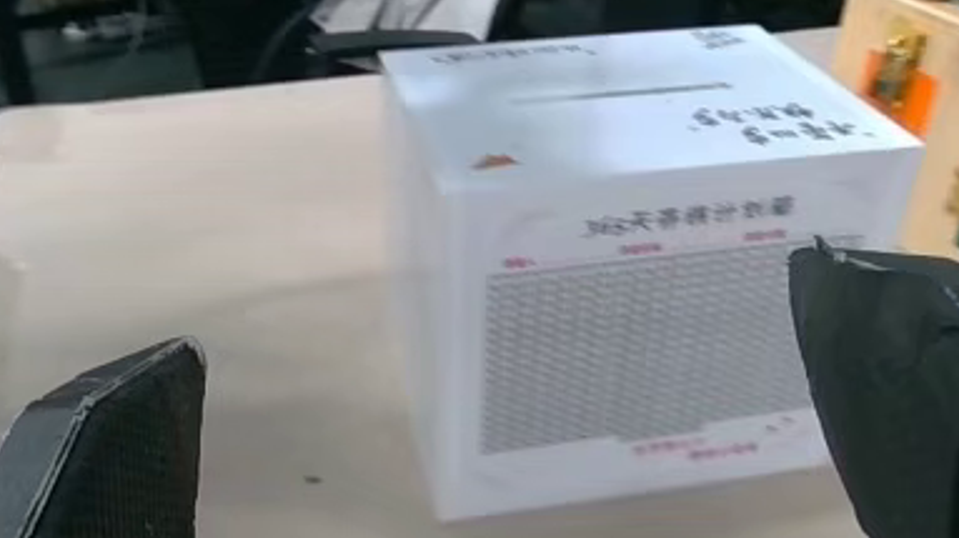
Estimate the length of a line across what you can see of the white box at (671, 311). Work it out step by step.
Physical size: about 18.2 cm
Edge pixels: (644, 33), (689, 483)
Size in the image = sqrt((689 - 644)^2 + (483 - 33)^2) = 452 px
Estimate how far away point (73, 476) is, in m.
0.072
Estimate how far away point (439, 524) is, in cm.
38.3
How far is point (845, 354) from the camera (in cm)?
8.9
